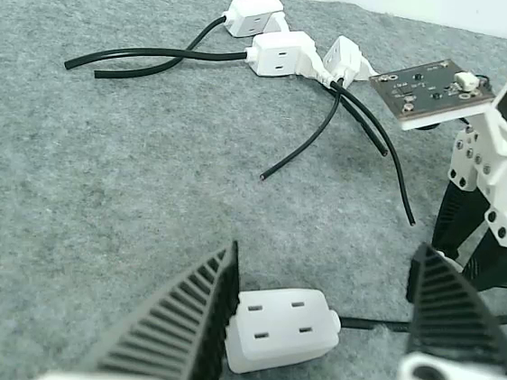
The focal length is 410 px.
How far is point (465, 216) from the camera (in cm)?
24.6
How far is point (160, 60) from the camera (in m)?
0.290
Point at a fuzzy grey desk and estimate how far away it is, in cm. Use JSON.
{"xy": [129, 165], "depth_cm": 22.5}
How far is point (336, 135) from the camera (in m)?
0.306
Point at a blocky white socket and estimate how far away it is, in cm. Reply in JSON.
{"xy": [281, 329], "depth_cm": 17.5}
